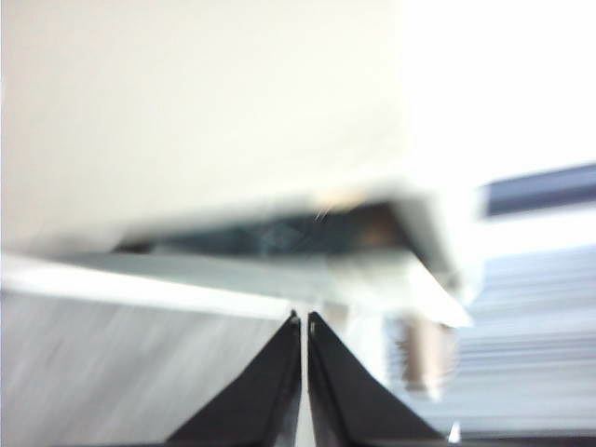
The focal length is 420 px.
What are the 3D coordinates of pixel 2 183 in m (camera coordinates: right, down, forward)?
(-0.114, -0.015, 0.160)

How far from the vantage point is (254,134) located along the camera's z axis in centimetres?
13.8

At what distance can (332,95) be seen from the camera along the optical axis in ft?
0.43

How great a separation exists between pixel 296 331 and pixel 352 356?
0.067 feet

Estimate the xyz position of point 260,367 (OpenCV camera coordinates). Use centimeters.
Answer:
(-0.9, 3.0, 8.9)

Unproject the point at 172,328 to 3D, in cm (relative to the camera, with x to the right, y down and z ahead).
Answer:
(-9.5, 7.5, 30.6)

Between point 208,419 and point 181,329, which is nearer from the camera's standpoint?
point 208,419

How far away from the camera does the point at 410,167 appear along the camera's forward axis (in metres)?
0.13

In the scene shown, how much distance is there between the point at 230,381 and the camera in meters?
0.36

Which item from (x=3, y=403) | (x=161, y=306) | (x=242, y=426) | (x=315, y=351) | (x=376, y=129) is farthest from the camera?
(x=161, y=306)

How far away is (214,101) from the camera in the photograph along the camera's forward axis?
139mm

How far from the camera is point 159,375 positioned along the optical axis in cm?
28.8

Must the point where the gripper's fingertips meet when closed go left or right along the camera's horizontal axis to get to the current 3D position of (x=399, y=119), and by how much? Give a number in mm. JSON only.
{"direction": "right", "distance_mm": 28}

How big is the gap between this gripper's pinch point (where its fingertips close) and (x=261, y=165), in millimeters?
53

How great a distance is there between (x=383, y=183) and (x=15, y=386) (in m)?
0.20

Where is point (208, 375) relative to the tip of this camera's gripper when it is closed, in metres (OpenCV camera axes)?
(-0.078, 0.091, 0.215)

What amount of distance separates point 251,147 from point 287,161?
0.50 inches

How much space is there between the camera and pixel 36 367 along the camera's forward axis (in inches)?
8.27

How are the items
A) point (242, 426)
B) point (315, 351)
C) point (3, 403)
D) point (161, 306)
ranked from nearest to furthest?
point (242, 426) → point (315, 351) → point (3, 403) → point (161, 306)

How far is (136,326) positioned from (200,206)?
0.17 metres

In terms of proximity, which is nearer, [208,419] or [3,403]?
[208,419]

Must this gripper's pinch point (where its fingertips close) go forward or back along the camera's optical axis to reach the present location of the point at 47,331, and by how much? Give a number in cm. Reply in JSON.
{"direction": "forward", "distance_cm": 9.5}

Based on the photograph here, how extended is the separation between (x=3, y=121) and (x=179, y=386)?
8.47 inches

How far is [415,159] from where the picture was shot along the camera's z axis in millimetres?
129

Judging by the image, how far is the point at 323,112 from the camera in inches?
5.23

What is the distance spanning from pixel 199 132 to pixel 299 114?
0.113 feet

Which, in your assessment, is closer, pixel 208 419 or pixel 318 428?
pixel 208 419
